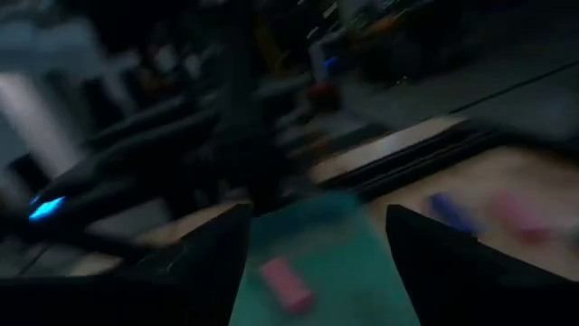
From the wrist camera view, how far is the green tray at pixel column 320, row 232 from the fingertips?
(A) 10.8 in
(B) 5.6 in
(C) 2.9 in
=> (A) 10.8 in
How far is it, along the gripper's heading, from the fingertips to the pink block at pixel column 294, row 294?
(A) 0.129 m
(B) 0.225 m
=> (A) 0.129 m
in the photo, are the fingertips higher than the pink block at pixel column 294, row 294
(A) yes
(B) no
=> (A) yes
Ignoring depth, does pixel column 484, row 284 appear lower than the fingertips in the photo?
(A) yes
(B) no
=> (A) yes
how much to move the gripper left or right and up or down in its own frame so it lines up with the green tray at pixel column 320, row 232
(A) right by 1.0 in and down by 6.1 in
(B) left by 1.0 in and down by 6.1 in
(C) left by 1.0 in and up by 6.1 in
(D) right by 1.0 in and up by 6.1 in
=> (A) right by 1.0 in and down by 6.1 in
